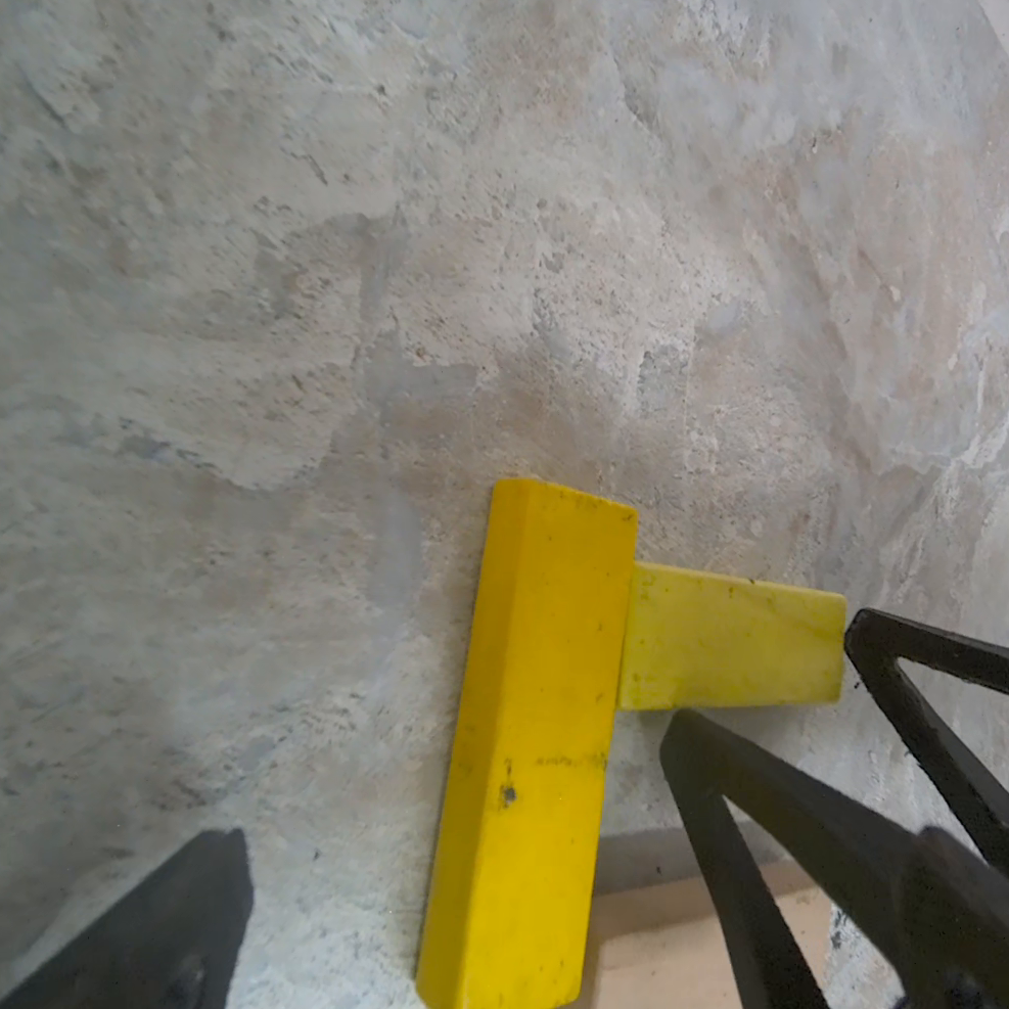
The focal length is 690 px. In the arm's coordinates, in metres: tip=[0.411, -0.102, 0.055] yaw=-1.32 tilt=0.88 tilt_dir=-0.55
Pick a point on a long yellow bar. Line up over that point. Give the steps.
Long yellow bar: at (549, 626)
Where the gripper would land: (452, 789)
Error right in the image ≈ 0.017 m
Error up in the image ≈ 0.025 m
Image right, in the arm's axes = (cos(yaw), sin(yaw)) = (cos(-1.32), sin(-1.32)) = (0.248, -0.969)
Image up, in the arm's axes = (-sin(yaw), cos(yaw)) = (0.969, 0.248)
Move = error right × image right + error up × image up = 0.017 × (0.248, -0.969) + 0.025 × (0.969, 0.248) = (0.028, -0.010) m
Goal = tip + move = (0.411, -0.102) + (0.028, -0.010) = (0.439, -0.112) m
Distance to move = √(0.028² + (-0.010)²) = 0.030 m
Lined up already (within 0.02 m)? 0.030 ≥ 0.02, so no
